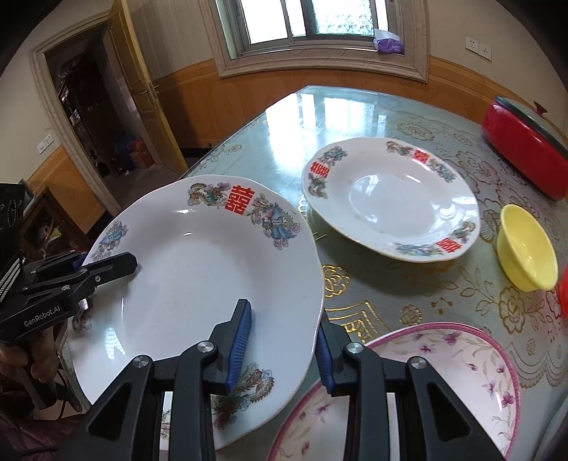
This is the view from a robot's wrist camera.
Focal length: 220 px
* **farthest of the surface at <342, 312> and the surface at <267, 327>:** The surface at <342, 312>.
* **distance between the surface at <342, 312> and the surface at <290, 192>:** 16.0 centimeters.
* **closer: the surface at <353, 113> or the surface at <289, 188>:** The surface at <289, 188>.
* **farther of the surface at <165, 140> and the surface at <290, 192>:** The surface at <165, 140>.
